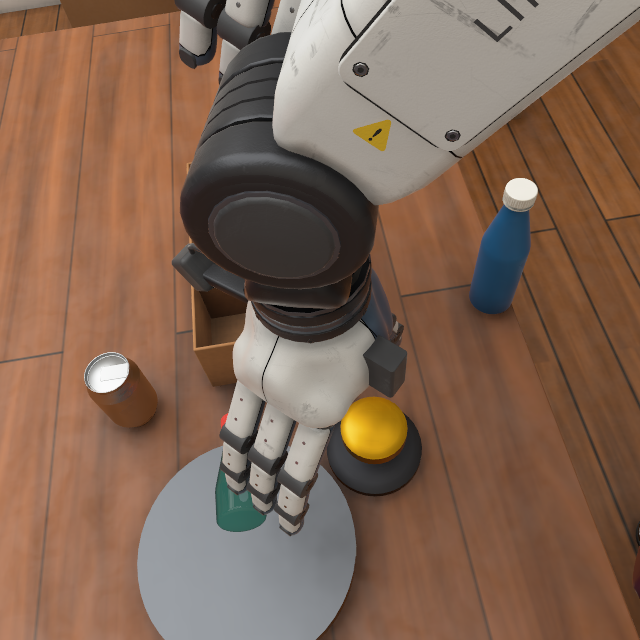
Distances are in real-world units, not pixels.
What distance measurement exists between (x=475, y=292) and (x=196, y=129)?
0.439 metres

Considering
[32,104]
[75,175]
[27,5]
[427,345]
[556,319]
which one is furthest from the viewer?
[27,5]

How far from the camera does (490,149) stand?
1.743 meters

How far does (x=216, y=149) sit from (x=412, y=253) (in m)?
0.494

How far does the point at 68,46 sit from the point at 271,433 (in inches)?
32.94

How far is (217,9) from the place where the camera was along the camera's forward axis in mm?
253

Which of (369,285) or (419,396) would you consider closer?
(369,285)

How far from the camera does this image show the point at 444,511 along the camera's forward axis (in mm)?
519

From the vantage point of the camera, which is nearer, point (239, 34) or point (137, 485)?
point (239, 34)

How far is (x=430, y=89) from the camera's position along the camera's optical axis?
0.513ft

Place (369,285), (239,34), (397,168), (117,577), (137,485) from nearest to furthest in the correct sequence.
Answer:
(397,168)
(239,34)
(369,285)
(117,577)
(137,485)

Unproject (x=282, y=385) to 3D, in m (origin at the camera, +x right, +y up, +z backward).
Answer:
(-0.019, -0.032, -0.299)

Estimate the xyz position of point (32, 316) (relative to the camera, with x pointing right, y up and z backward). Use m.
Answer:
(-0.315, 0.004, -0.661)

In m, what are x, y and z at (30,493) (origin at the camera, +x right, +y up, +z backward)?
(-0.266, -0.160, -0.555)

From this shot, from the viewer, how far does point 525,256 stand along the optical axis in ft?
1.783

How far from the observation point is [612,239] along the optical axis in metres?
1.542

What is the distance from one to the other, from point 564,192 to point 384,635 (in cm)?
144.2

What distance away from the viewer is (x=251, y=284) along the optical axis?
0.250 meters

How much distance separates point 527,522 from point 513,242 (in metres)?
0.239

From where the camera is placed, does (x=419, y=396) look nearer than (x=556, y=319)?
Yes

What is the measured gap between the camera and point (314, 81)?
0.162m

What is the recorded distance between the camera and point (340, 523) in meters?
0.499
